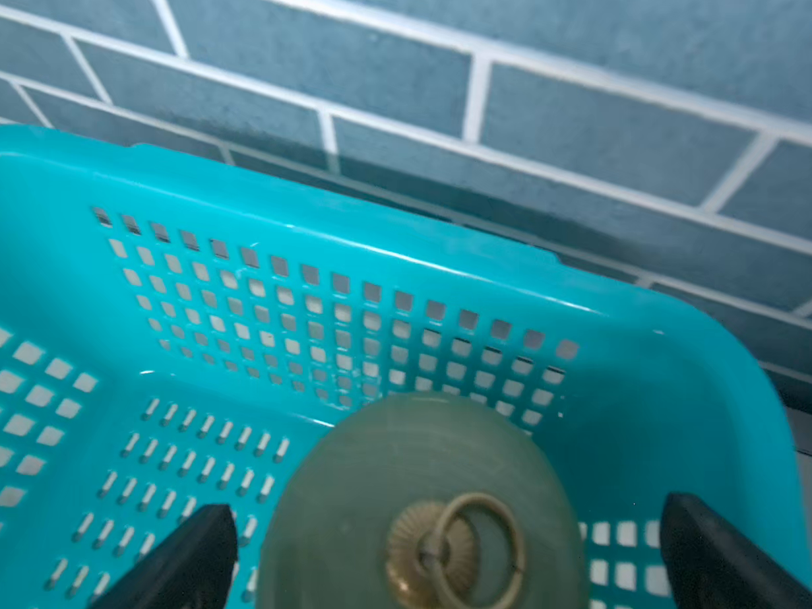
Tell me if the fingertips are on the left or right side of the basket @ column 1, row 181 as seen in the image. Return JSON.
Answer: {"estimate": "right"}
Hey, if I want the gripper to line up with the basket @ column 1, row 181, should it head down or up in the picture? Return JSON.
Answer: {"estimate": "up"}
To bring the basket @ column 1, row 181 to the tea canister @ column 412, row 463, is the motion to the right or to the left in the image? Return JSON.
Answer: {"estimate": "right"}
